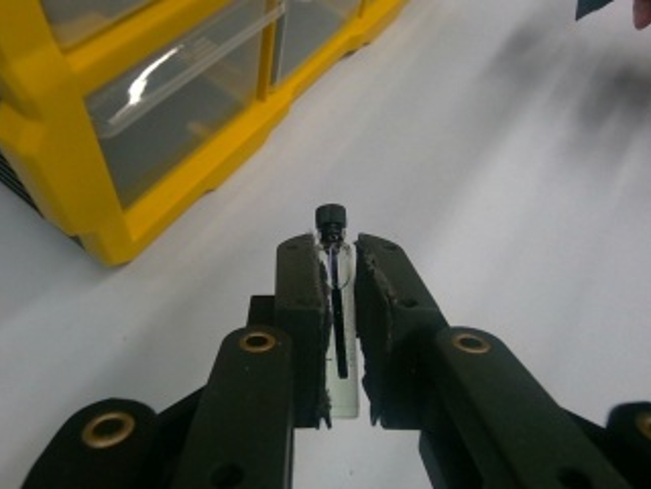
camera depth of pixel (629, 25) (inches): 18
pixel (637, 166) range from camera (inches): 14
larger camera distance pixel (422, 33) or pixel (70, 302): pixel (422, 33)
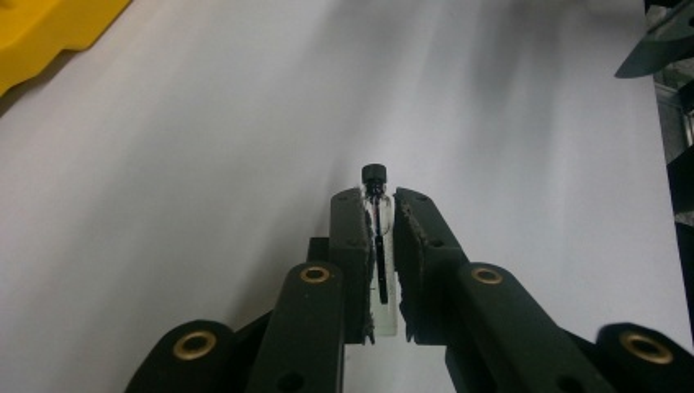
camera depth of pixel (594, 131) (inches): 7
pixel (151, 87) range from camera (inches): 6
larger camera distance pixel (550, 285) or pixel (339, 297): pixel (550, 285)
